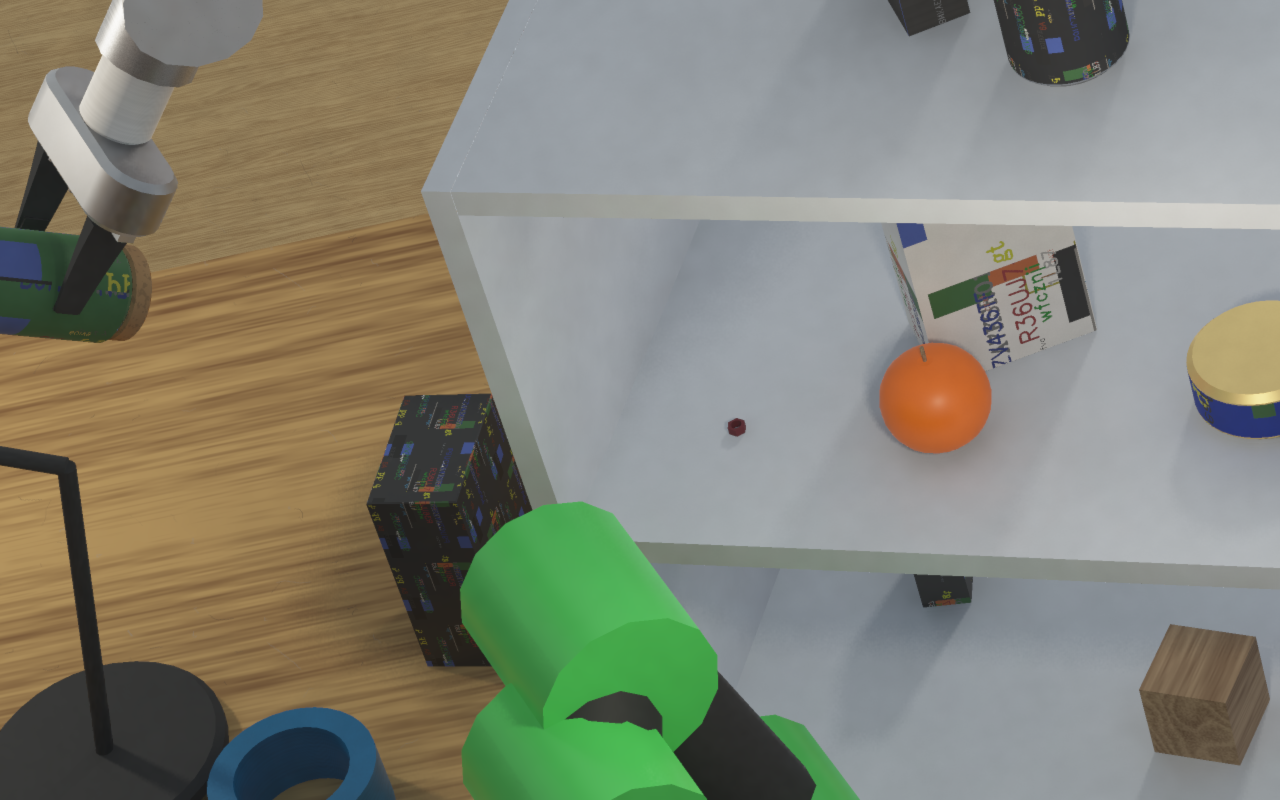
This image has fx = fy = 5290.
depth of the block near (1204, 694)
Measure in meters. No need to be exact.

~3.1 m

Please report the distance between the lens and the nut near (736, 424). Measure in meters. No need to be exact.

~3.1 m

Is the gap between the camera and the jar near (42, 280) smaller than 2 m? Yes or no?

no

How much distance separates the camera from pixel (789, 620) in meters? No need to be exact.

~3.3 m

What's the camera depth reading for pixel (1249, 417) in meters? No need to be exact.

~3.0 m

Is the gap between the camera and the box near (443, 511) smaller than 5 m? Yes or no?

yes

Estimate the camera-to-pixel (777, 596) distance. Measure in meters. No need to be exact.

~3.4 m

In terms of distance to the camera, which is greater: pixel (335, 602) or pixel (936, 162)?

pixel (335, 602)

